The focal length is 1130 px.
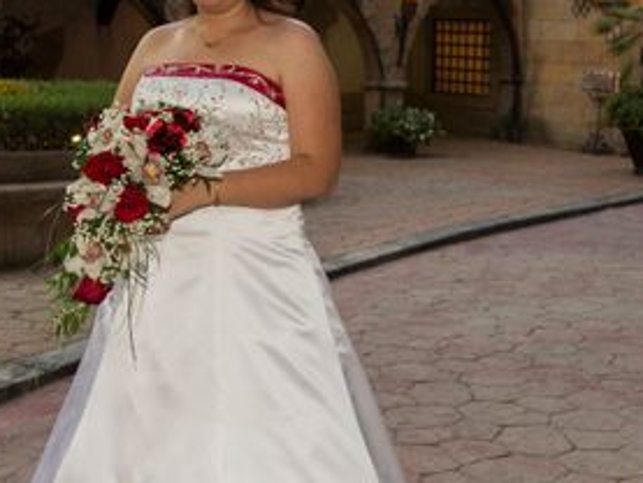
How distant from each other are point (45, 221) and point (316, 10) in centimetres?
1581

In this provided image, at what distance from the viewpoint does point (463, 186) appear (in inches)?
596

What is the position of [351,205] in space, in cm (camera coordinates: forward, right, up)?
(1319, 36, 42)

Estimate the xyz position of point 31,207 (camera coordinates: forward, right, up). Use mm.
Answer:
(9049, -2283, 266)

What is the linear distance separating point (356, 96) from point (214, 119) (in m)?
21.2

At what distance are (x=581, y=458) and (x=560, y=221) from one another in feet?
25.3

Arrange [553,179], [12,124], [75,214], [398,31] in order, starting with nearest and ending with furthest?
[75,214]
[12,124]
[553,179]
[398,31]

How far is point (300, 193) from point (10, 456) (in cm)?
261

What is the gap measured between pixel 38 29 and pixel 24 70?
2.90 feet

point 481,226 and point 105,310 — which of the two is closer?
point 105,310

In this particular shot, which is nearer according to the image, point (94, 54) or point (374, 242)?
point (374, 242)

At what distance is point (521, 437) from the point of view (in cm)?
535

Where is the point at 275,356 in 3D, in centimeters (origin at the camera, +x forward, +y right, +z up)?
(312, -13, -32)

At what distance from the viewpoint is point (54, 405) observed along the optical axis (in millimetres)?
5826

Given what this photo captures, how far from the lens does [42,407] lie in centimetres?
580

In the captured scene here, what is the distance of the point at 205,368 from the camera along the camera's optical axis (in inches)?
122

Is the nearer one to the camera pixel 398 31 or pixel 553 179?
pixel 553 179

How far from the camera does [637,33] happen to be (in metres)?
17.4

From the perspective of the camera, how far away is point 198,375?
10.1 ft

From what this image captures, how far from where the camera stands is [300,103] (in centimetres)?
318

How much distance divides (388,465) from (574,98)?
61.5 feet

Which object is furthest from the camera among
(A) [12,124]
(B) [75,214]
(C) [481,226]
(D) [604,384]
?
(C) [481,226]

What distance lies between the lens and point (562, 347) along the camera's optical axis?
7026mm
